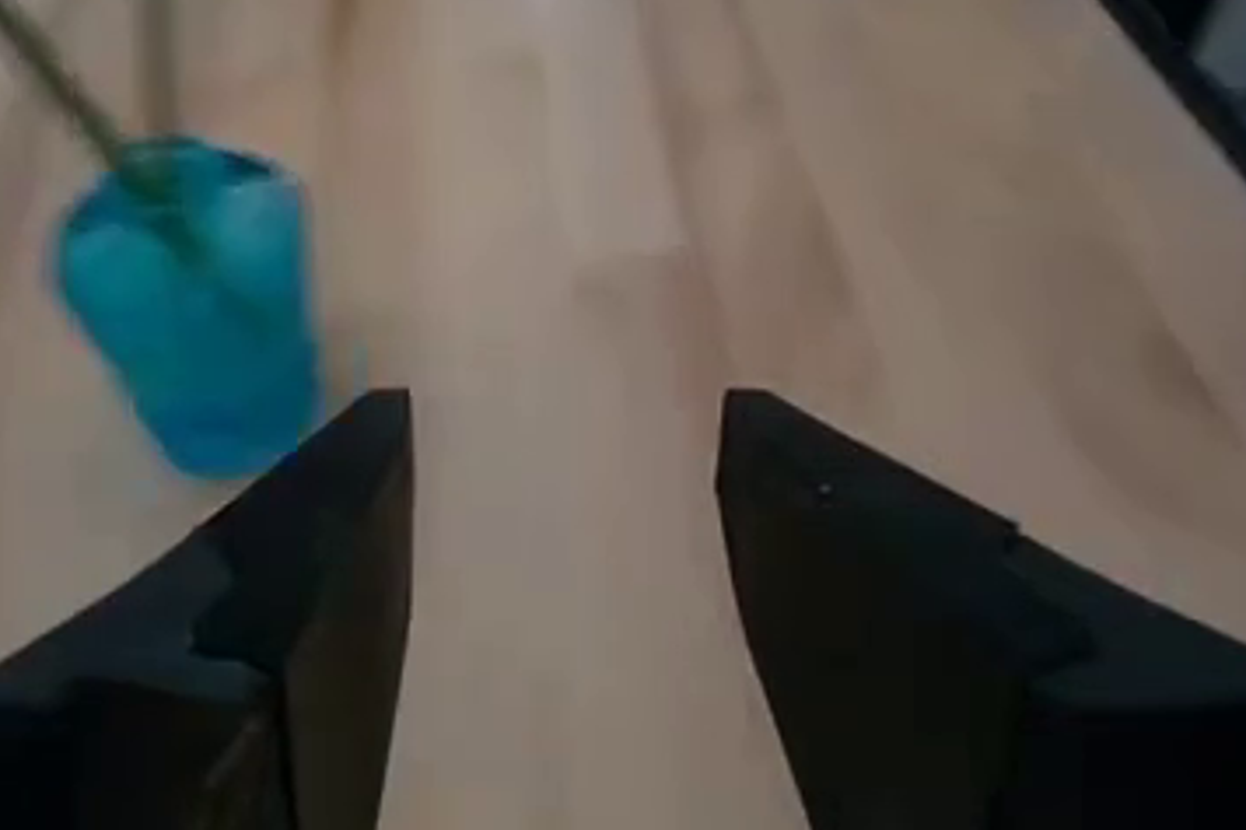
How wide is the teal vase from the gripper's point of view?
Roughly 0.061 m.
